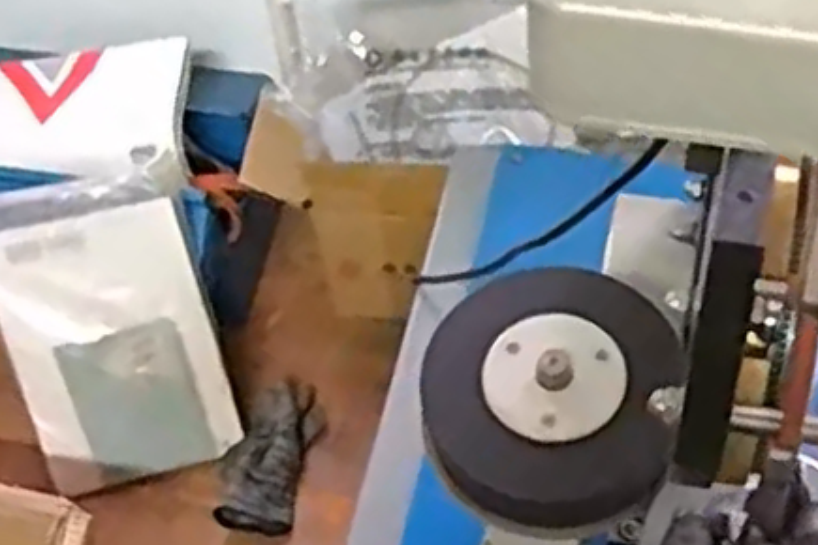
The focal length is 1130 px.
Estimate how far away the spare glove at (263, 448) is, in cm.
105.6
